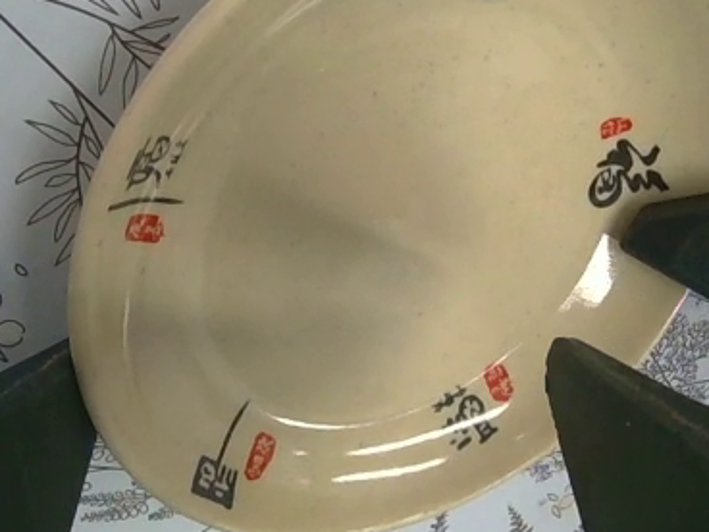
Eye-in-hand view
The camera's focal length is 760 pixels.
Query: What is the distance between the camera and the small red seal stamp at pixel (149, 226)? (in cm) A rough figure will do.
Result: 13 centimeters.
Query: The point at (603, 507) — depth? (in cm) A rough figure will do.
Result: 12 centimeters.
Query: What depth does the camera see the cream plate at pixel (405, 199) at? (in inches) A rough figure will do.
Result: 6 inches.
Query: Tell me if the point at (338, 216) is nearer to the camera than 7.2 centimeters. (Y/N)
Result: N.
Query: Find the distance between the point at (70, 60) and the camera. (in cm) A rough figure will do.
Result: 12 centimeters.
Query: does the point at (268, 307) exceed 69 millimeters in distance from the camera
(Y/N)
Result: Y.
